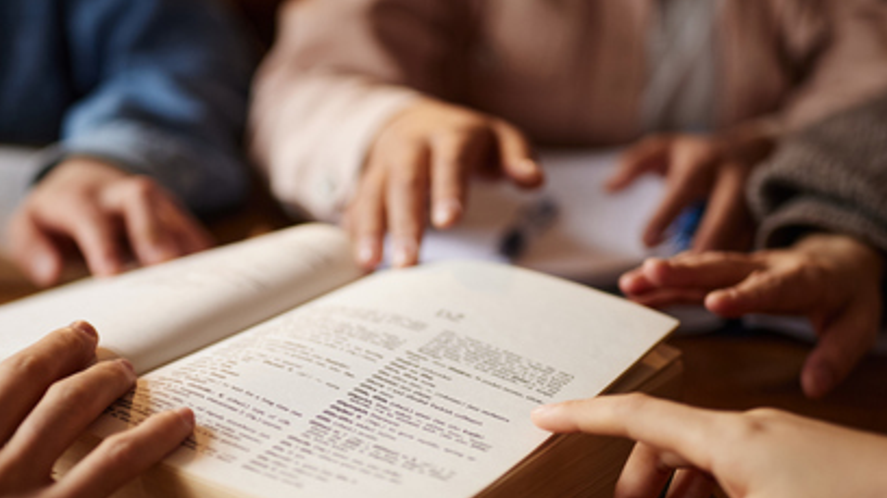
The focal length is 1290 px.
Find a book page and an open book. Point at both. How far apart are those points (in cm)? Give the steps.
Book page: pixel (394, 392), depth ~ 50.4 cm
Open book: pixel (338, 429), depth ~ 48.1 cm
Gap across the image ~ 2.6 cm
Depth gap = 50.4 - 48.1 = 2.3 cm
Distance = sqrt(gap across the image**2 + depth gap**2) = sqrt(2.6**2 + 2.3**2) = 3.5 cm
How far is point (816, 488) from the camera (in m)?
0.45
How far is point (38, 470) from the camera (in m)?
0.47
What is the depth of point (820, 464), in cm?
44.9
